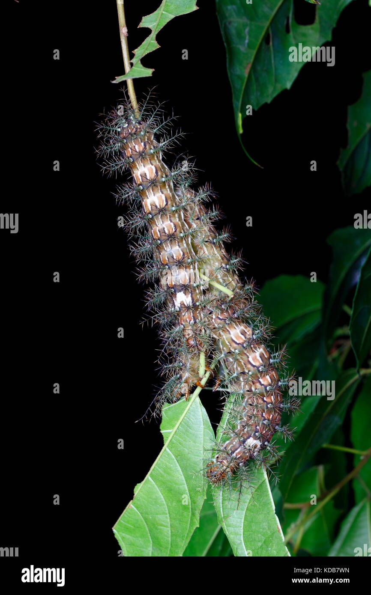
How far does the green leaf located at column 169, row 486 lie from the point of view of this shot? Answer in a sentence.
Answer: In this image, the depth of the green leaf located at column 169, row 486 is roughly 19cm.
